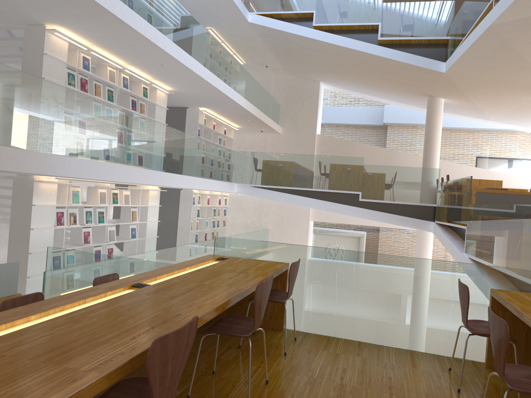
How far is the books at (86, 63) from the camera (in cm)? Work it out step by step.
Edge pixels: (86, 56), (86, 70)
Actual size ≈ 21.6 cm
Size in pixels = 70 - 56 = 14 px
Focal length ≈ 460 px
Depth = focal length * actual size / size in pixels = 460 * 21.6 / 14 = 709.7 cm
